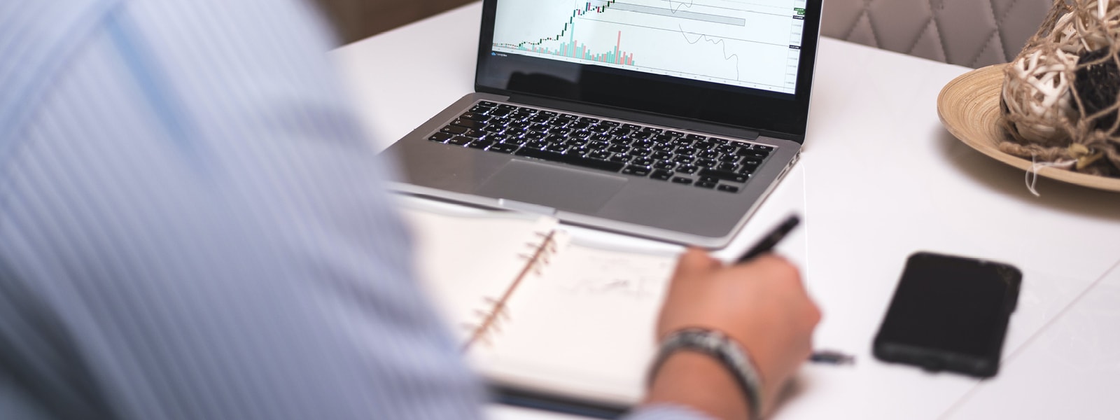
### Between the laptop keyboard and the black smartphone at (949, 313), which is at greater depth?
laptop keyboard

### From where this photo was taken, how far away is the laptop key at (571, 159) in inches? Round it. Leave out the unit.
46

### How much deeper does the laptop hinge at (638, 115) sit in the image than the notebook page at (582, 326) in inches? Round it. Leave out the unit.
15

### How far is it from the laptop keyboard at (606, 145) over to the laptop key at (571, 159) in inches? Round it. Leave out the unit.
2

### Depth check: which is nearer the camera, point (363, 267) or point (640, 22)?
point (363, 267)

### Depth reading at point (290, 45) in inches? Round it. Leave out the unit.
28

